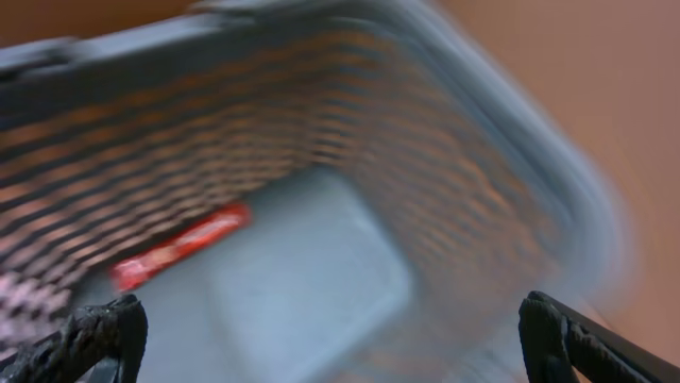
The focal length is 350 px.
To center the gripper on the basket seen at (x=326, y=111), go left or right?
left
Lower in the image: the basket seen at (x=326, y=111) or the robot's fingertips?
the robot's fingertips
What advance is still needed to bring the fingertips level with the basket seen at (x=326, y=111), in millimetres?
roughly 314 millimetres
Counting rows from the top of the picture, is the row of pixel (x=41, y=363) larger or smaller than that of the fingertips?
larger
